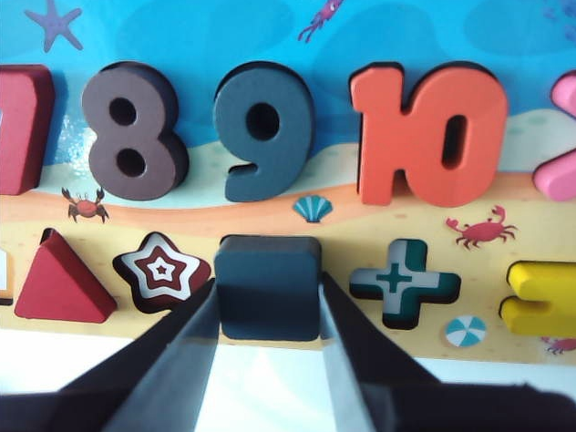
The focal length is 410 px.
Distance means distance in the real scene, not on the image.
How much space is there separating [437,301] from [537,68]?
0.253ft

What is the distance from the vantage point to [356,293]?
145 millimetres

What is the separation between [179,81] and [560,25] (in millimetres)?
101

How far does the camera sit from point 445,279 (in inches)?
5.45

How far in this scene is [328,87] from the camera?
0.373 feet

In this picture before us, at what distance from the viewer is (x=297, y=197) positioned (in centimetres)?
12.9

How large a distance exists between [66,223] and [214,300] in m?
0.072

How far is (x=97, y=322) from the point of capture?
0.155 meters

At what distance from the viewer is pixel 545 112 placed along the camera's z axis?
0.367 feet

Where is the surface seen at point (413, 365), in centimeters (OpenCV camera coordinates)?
(2.1, 2.5, 7.0)

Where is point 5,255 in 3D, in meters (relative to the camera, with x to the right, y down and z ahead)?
(-0.106, 0.015, 0.158)

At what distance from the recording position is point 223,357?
15.5 cm

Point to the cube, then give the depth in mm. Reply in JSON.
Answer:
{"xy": [269, 287], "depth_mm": 119}

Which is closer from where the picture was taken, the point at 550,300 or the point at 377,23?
the point at 377,23

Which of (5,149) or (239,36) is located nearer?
(239,36)

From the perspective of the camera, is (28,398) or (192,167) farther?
(192,167)

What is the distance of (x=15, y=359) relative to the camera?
16.5cm

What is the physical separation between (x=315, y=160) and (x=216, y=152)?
30 mm
